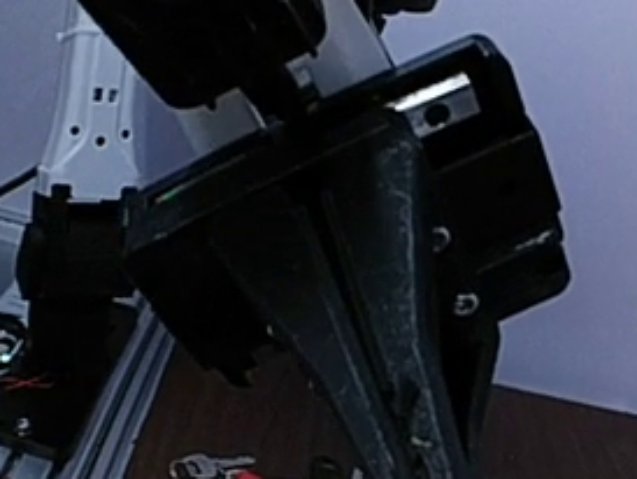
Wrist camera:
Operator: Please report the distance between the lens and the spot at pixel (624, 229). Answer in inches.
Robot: The spot at pixel (624, 229) sits about 28.8 in away.
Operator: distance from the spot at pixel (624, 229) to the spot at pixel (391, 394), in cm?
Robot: Approximately 66.2 cm.
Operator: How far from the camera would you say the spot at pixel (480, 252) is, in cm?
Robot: The depth is 19.0 cm.
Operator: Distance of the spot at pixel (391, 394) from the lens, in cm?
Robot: The depth is 13.4 cm.
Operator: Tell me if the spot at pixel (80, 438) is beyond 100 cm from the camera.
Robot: no
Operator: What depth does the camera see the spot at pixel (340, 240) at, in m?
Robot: Roughly 0.155 m.
